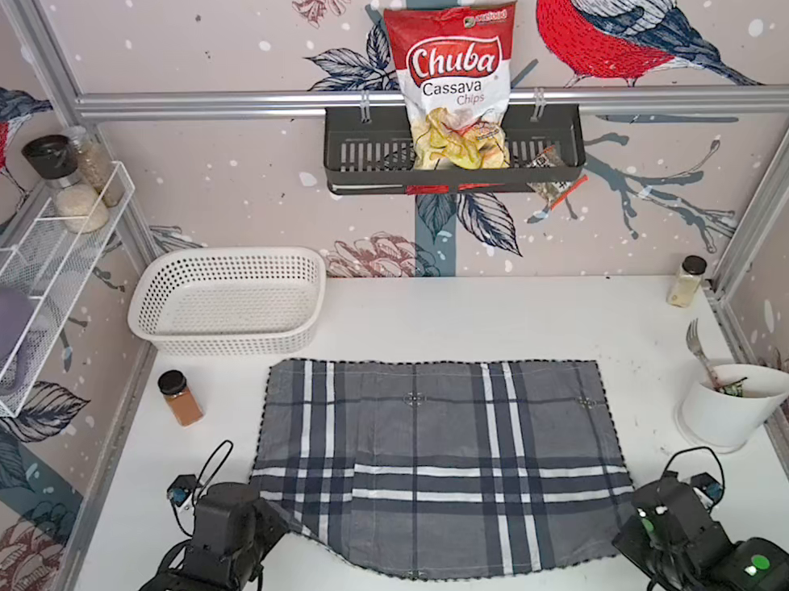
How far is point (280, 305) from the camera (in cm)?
120.2
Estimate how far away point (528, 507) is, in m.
0.92
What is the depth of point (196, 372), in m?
1.10
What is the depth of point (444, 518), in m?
0.91
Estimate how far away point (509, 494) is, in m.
0.94
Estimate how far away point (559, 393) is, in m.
1.06
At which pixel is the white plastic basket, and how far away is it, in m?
(189, 301), 1.221 m
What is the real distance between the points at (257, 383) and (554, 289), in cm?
62.5
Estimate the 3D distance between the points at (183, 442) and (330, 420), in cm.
25.5
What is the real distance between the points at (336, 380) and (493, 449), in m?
0.31
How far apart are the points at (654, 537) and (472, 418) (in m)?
0.43
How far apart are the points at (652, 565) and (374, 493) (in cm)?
42.3
